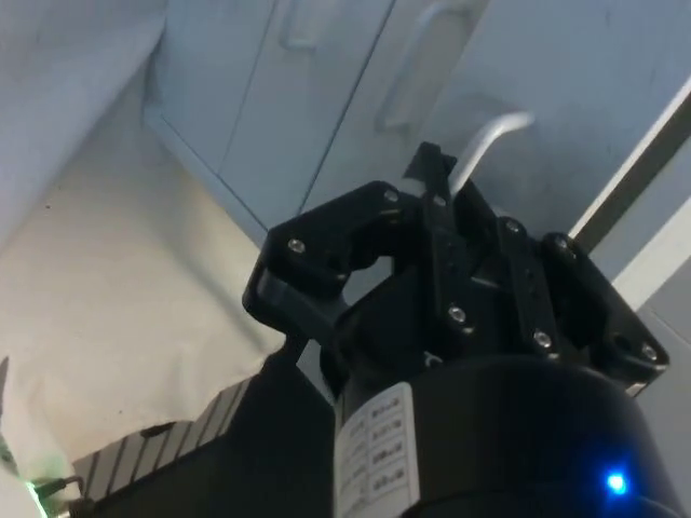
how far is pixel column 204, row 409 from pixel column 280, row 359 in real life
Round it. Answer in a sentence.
As the crow flies, pixel column 280, row 359 to pixel column 204, row 409 is 0.16 m.

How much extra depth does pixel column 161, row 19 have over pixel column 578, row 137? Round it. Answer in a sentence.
The difference in camera distance, pixel column 161, row 19 minus pixel column 578, row 137, is 0.22 m.

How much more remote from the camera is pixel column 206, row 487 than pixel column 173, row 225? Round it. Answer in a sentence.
The depth of pixel column 206, row 487 minus the depth of pixel column 173, row 225 comes out to 0.47 m.

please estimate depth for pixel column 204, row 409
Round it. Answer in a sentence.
Looking through the camera, pixel column 204, row 409 is about 0.96 m away.

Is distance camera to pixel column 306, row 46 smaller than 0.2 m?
No.

